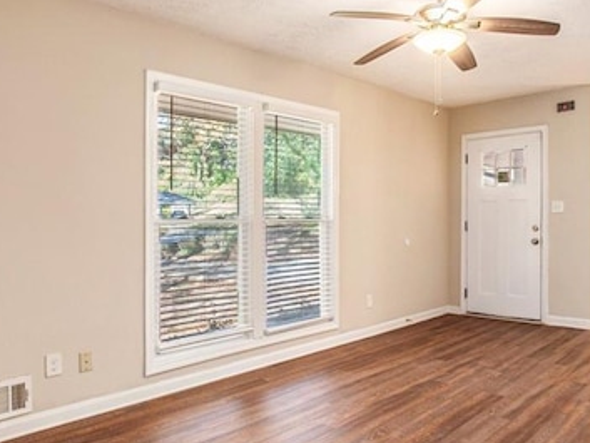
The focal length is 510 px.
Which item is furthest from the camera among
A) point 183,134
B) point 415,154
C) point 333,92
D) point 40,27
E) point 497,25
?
point 415,154

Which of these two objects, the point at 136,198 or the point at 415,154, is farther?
the point at 415,154

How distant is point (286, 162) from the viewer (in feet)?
14.5

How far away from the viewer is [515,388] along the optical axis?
10.9 feet

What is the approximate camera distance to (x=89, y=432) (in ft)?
10.1

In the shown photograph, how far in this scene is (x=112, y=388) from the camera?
3.43 m

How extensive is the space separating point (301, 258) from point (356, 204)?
840mm

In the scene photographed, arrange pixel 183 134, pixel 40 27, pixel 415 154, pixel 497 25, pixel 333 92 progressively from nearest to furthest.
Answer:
1. pixel 497 25
2. pixel 40 27
3. pixel 183 134
4. pixel 333 92
5. pixel 415 154

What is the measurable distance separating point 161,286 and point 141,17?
181cm

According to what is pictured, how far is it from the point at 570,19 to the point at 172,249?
318 centimetres

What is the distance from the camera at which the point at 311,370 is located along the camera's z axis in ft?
13.1

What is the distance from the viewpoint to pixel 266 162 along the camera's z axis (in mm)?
4254

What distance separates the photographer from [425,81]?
4908mm

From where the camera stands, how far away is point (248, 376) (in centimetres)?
393

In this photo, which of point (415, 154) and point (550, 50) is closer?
point (550, 50)

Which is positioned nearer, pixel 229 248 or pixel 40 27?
pixel 40 27

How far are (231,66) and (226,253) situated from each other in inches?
56.4

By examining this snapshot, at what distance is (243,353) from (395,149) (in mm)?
2685

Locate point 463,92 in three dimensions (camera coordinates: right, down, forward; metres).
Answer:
(1.86, -1.42, 5.34)

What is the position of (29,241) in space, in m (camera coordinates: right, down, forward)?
(-1.45, 0.11, 3.12)

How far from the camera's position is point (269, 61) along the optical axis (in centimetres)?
424

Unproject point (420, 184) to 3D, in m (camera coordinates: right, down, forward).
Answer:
(1.47, -0.43, 5.74)

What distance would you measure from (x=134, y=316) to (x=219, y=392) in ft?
2.52
